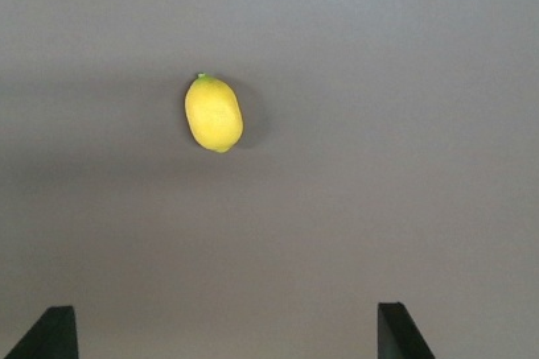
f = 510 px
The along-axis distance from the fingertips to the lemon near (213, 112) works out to 409 mm.
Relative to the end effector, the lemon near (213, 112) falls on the left.
